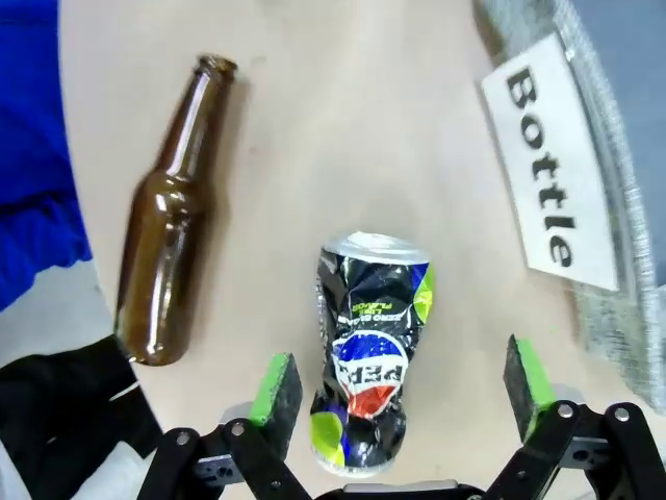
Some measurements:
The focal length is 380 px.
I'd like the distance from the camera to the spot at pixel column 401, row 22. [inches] Close to 7.5 inches.
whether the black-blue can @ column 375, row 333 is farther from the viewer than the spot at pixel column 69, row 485 no
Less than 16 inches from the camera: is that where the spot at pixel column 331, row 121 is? yes
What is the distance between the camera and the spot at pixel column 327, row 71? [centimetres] About 20.2 centimetres.
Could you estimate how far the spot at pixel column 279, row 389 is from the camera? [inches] Close to 4.5 inches.
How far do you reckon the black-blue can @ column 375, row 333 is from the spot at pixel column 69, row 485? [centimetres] Estimated: 61.2 centimetres.
